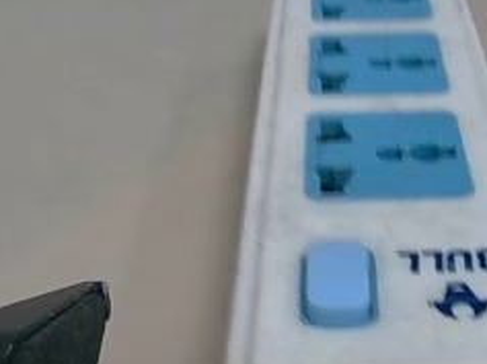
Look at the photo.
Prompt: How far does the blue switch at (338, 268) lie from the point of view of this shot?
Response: 13.3 centimetres.

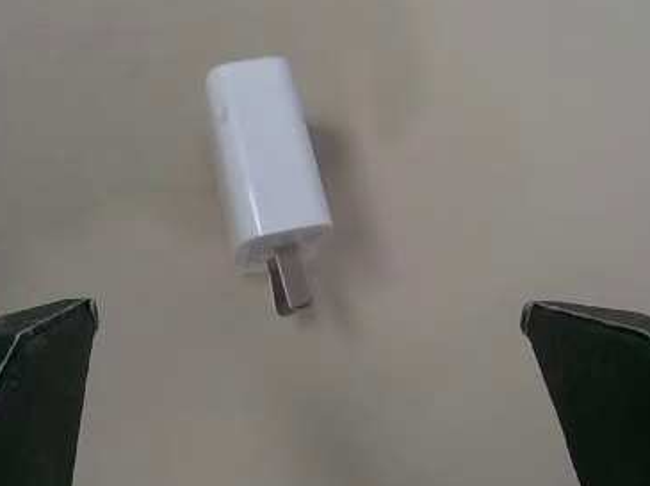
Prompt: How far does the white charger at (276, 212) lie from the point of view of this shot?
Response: 17.4 centimetres.

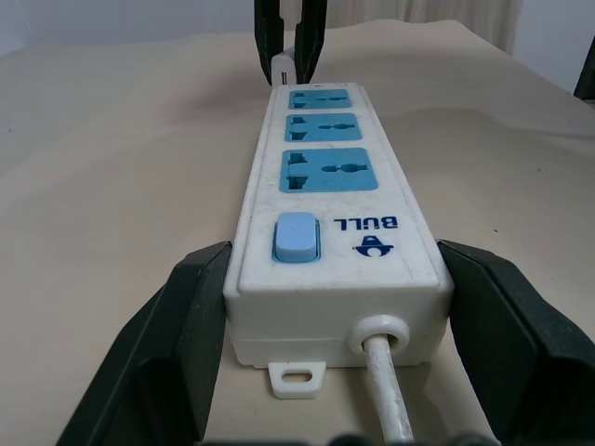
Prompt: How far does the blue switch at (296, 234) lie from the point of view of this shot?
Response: 9.6 centimetres.

